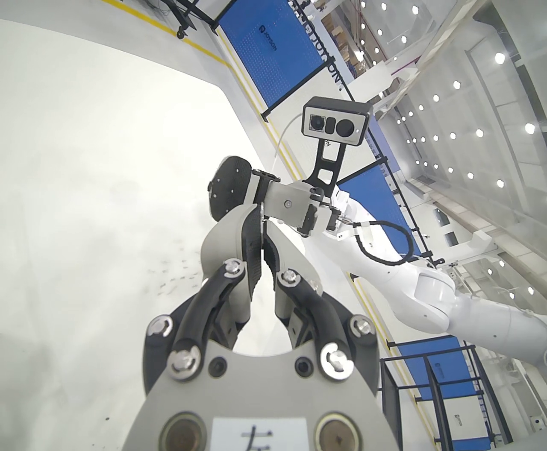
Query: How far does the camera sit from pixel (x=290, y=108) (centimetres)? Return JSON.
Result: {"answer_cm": 262.4}
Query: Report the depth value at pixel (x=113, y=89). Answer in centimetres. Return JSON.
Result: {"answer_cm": 29.3}
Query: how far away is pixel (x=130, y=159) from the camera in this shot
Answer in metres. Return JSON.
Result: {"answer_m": 0.280}
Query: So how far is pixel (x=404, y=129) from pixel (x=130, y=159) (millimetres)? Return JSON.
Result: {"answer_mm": 7318}
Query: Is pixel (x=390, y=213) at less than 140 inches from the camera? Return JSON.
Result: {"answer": true}
